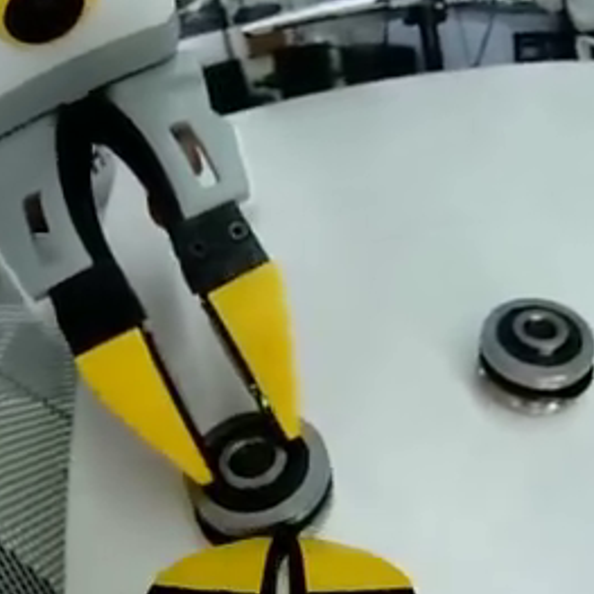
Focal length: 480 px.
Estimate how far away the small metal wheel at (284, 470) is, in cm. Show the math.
Real size ≈ 3.3 cm
Opposite edges: (212, 481), (331, 463)
Size in pixels = √((331 − 212)² + (481 − 463)²) = 120 px
Distance = focal length × real size ÷ size in pixels = 480 × 3.3 ÷ 120 = 13.2 cm
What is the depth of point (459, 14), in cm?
168.2
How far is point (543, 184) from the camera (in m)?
0.269
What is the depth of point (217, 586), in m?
0.077
